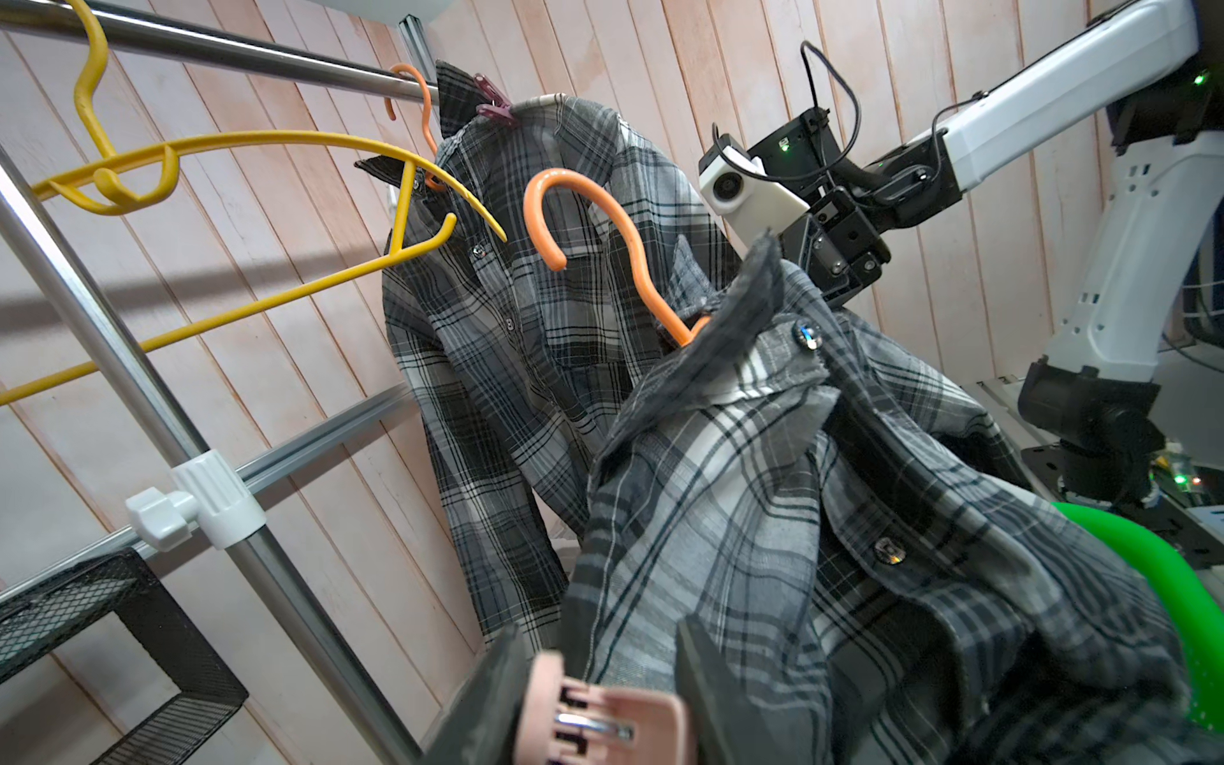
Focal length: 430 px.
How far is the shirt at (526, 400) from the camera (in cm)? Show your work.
Real size ~ 51.0 cm
Edge pixels: (473, 604), (604, 107)
Size in pixels = sqrt((604 - 473)**2 + (604 - 107)**2) = 514 px
Distance from the camera = focal length * real size / size in pixels = 430 * 51.0 / 514 = 42.7 cm
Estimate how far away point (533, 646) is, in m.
0.498
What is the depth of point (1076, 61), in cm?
32.7
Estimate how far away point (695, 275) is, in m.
0.376
